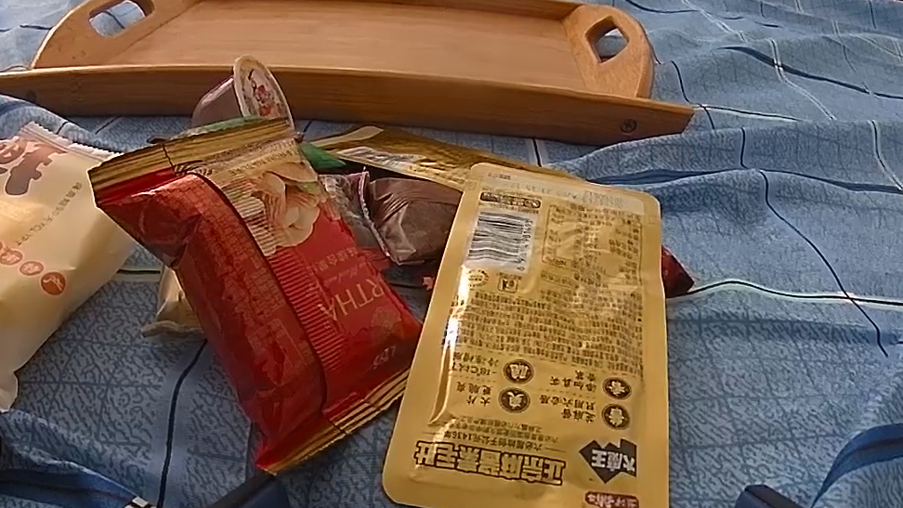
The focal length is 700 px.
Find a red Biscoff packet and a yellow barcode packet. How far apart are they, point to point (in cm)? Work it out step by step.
Red Biscoff packet: at (313, 343), depth ≈ 15.3 cm
Yellow barcode packet: at (535, 397), depth ≈ 16.4 cm
Offset in the image plane ≈ 5.2 cm
Depth offset = 16.4 - 15.3 = 1.1 cm
Total distance = √(offset in the image plane² + depth offset²) = √(5.2² + 1.1²) = 5.3 cm
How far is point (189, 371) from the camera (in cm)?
16.5
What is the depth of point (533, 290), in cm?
18.8
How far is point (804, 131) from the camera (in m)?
0.341
